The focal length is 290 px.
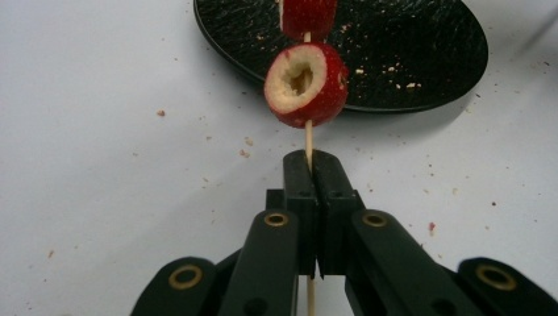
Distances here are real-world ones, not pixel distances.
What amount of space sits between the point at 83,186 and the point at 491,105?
0.25 metres

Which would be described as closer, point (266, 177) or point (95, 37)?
point (266, 177)

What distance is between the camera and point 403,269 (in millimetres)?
53

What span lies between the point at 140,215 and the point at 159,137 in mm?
44

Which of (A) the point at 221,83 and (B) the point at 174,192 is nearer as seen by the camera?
(B) the point at 174,192

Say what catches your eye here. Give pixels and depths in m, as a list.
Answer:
- round black plate (407,40): 0.212 m

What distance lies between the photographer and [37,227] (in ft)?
0.40

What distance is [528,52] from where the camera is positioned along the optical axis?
24.0cm

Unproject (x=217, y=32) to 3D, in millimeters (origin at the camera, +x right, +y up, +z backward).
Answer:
(-37, 77, -175)

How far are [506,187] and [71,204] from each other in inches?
8.83

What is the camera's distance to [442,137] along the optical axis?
17.5 cm

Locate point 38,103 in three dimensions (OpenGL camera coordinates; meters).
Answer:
(-0.133, 0.030, -0.157)

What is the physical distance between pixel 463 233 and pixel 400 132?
6.5 centimetres

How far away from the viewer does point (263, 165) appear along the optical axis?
0.495ft

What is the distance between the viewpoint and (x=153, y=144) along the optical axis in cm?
15.1

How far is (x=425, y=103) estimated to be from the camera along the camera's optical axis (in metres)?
0.16

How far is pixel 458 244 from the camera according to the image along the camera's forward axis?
0.14 m

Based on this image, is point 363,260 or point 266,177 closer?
point 363,260
